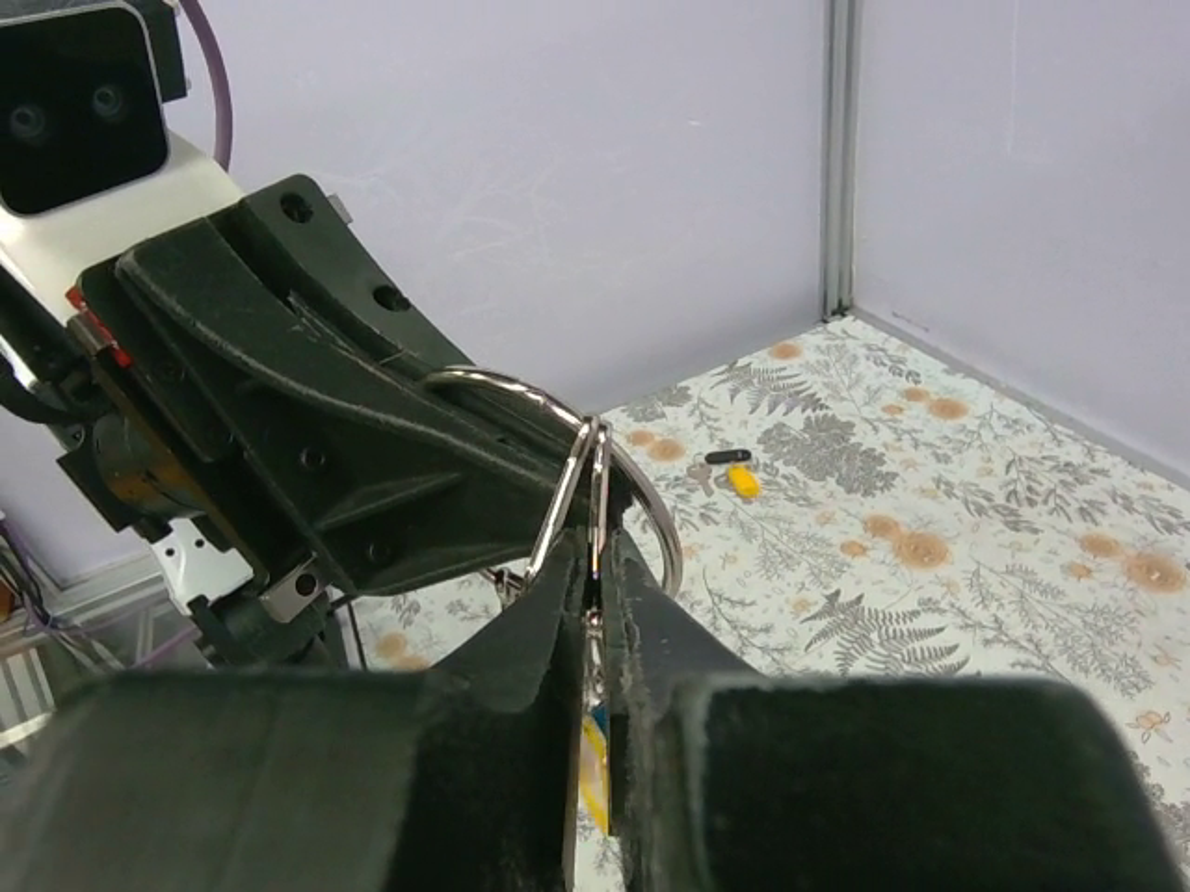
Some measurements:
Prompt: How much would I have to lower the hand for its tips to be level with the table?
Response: I'd estimate 38.2 centimeters.

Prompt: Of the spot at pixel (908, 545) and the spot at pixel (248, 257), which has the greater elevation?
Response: It's the spot at pixel (248, 257).

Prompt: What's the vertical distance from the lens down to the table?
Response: It's 48.5 centimeters up.

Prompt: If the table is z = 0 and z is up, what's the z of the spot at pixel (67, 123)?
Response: Its height is 46.7 centimeters.

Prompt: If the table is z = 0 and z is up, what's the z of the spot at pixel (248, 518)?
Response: It's 37.5 centimeters up.

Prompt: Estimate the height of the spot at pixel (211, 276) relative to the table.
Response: It's 43.4 centimeters up.

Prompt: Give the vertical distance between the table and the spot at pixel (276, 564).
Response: It's 36.3 centimeters up.

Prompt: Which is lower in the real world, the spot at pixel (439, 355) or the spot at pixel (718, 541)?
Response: The spot at pixel (718, 541) is lower.

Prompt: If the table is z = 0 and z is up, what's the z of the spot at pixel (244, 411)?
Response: It's 40.5 centimeters up.

